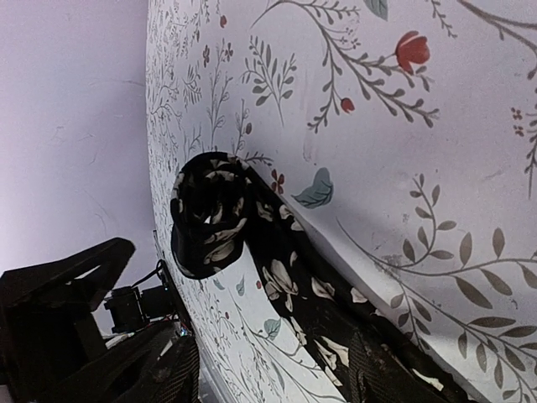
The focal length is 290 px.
How far in front of the tool tip does the cloth at x=224, y=207 sit along the gripper's pointing direction, ignoring sideways offset (cm)? Number only.
=> 7.2
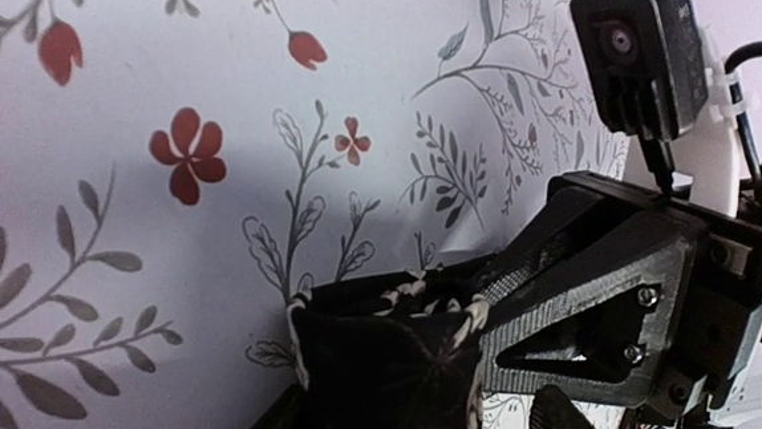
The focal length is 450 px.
How far in front of the tool tip does the cloth at x=290, y=79 sit along the gripper's pointing direction, ignoring sideways offset (cm)? Number only.
=> 3.6
